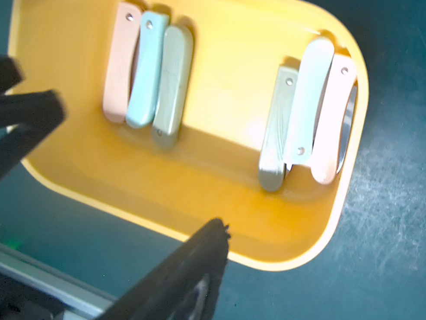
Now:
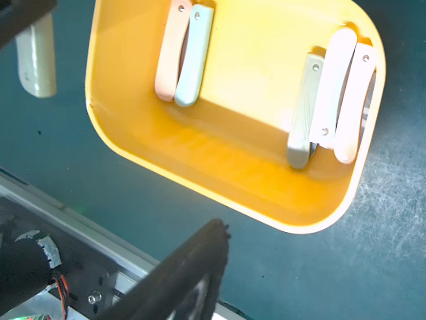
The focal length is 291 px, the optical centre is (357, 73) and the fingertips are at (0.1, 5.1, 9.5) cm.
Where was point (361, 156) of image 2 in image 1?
[345, 179]
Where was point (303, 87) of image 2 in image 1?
[275, 103]
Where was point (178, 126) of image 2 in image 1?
[129, 149]
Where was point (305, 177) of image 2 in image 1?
[279, 201]
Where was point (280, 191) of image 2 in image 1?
[250, 219]
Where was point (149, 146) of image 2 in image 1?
[92, 176]
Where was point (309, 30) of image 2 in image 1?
[281, 39]
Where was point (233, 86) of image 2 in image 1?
[195, 102]
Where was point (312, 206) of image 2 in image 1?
[289, 237]
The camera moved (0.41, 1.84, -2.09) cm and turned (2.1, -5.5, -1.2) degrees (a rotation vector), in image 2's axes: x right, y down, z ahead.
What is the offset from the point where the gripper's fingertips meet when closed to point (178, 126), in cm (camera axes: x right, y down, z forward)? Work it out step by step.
Match in image 1: (129, 149)
Lens distortion: small
Corrected for the turn = (129, 149) rotated by (-2.1, 5.5, 1.2) degrees = (168, 151)
Disparity in y = 151 - 126 = 25 px
Pixels from centre = 151 - 73 = 78 px
Depth = (focal length * move down - pixels from centre * move ahead) / disparity = (291 * 1.84 - 78 * (-2.09)) / 25 = (535.44 - (-163.02)) / 25 = 698.46 / 25 = 27.9 cm
Right of the camera ~ -17.2 cm
Down from the camera ~ 4.7 cm
From the fingertips = (right, down, depth) - fingertips = (-17.2, 4.7, 27.9) - (0.1, 5.1, 9.5) = (-17.3, -0.4, 18.4) cm
Between the fingers? no
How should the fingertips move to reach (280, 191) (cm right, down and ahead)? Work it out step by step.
Match in image 1: (250, 219)
Lens distortion: small
Corrected for the turn = (250, 219) rotated by (-2.1, 5.5, 1.2) degrees = (276, 226)
Disparity in y = 226 - 191 = 35 px
Pixels from centre = 226 - 73 = 153 px
Depth = (focal length * move down - pixels from centre * move ahead) / disparity = (291 * 1.84 - 153 * (-2.09)) / 35 = (535.44 - (-319.77)) / 35 = 855.21 / 35 = 24.4 cm
Right of the camera ~ -6.5 cm
Down from the camera ~ 9.2 cm
From the fingertips = (right, down, depth) - fingertips = (-6.5, 9.2, 24.4) - (0.1, 5.1, 9.5) = (-6.6, 4.1, 14.9) cm
Between the fingers? no
